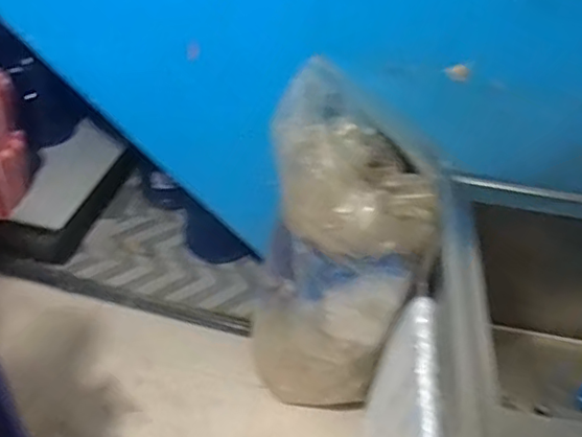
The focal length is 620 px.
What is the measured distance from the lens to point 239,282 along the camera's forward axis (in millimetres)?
2066

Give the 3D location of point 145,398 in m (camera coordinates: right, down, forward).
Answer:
(-0.413, 0.512, 1.757)

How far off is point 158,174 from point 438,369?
4.734ft

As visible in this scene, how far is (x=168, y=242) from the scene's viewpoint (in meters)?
2.201

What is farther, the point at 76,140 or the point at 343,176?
the point at 76,140

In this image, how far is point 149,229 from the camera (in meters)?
2.243

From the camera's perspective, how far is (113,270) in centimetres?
210.4

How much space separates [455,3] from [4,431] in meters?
1.385

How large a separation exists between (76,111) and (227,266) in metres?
0.827

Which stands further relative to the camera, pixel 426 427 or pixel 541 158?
pixel 541 158

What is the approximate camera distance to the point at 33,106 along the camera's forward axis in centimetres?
213.9

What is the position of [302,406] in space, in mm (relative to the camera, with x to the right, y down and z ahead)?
(32, 523, 1735)

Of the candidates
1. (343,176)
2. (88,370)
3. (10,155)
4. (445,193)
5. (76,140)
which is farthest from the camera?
(76,140)

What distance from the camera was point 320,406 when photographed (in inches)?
67.16

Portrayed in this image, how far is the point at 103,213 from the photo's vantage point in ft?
7.441

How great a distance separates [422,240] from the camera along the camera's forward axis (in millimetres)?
1488

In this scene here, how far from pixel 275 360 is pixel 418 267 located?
0.544 meters

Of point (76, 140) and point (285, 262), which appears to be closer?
point (285, 262)

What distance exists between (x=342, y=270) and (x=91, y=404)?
78.4cm

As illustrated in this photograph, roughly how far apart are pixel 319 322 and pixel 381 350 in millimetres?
172

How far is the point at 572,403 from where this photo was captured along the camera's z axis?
131.6cm

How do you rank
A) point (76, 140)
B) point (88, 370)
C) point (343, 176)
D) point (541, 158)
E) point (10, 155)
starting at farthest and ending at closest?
point (76, 140), point (10, 155), point (88, 370), point (541, 158), point (343, 176)

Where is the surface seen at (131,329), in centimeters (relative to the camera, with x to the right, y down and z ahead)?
(-49.8, 34.7, 192.5)
